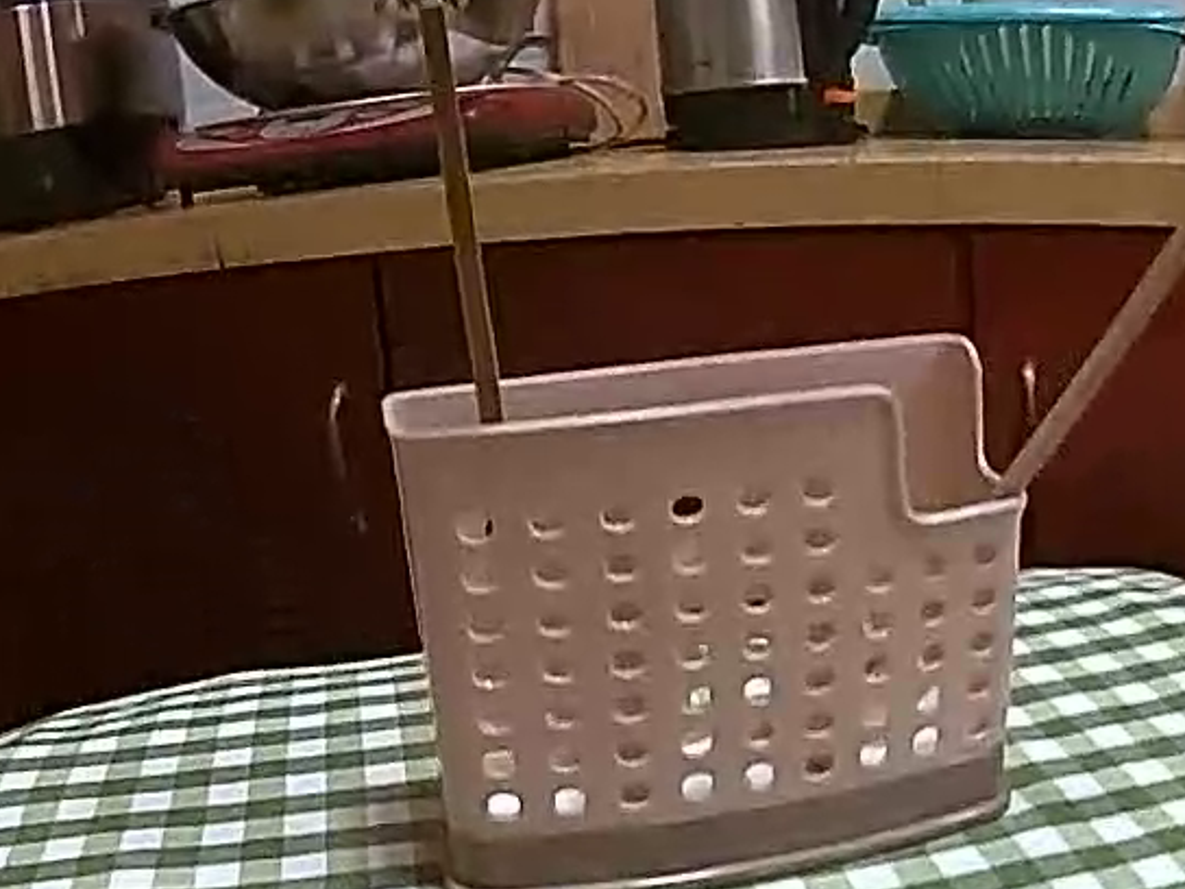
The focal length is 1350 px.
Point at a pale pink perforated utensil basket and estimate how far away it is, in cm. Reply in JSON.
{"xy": [711, 600], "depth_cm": 36.4}
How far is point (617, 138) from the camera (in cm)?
118.5
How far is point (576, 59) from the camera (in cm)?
121.6
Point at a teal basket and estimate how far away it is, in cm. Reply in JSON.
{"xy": [987, 68], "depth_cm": 91.8}
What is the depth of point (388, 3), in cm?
92.9
